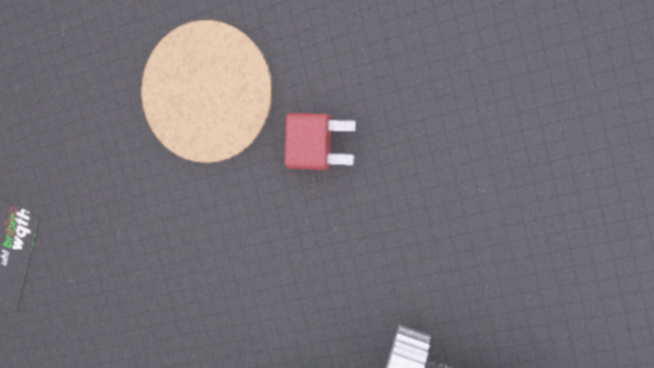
Operator: What's the camera depth reading for point (337, 148)? Round it.
Robot: Approx. 36 centimeters.
Operator: Estimate depth: the coaster at (207, 91). Round it.
Robot: Approx. 37 centimeters.
Operator: Verify: point (1, 219) has smaller depth from the camera than the plug at (313, 141). True or false?
Robot: False.
